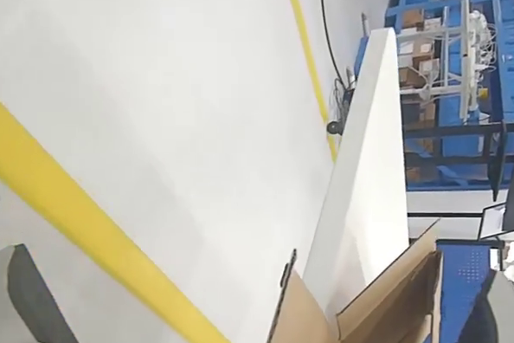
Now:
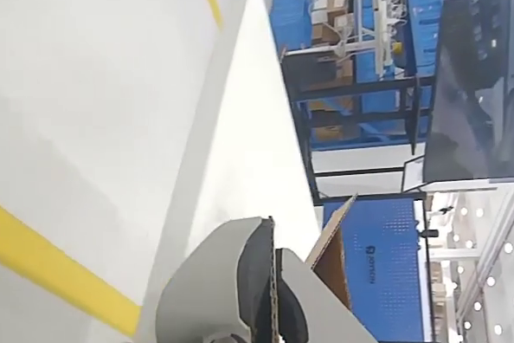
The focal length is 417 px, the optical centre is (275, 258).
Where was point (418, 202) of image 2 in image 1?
[494, 250]
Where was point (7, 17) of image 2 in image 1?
[133, 50]
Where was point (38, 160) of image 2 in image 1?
[143, 178]
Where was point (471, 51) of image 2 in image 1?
out of view
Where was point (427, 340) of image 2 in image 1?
out of view
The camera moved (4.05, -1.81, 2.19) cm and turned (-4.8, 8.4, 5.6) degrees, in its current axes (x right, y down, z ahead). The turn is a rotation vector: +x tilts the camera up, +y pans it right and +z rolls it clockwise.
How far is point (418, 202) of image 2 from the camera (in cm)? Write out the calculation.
In image 1: (494, 250)
Lens distortion: small
Corrected for the turn = (494, 250) rotated by (4.8, -8.4, -5.6) degrees = (419, 199)
Parallax in y = 199 − 202 = -3 px, too small to triangulate
Depth ≈ 429.2 cm
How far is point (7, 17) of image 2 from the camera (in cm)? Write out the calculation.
In image 1: (133, 50)
Lens distortion: too large to triangulate
Depth ≈ 78.2 cm
